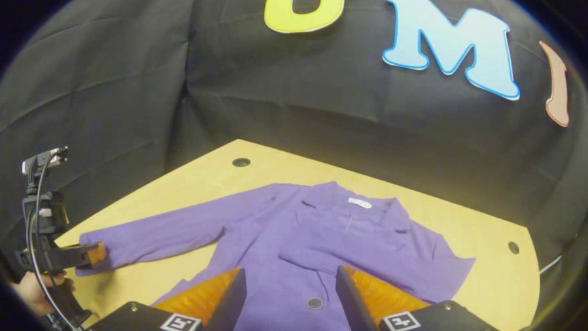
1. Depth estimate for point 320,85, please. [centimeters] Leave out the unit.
53.3
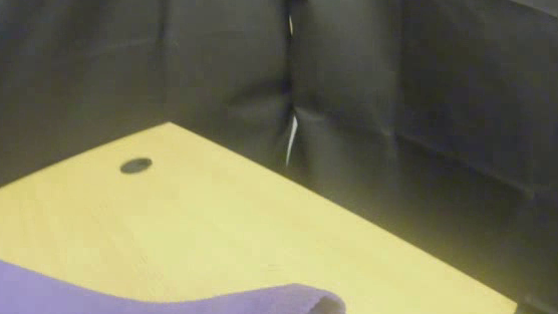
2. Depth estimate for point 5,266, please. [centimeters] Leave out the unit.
23.5
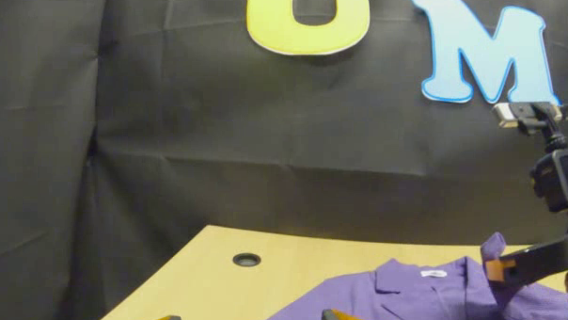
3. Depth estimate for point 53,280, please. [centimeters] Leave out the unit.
60.1
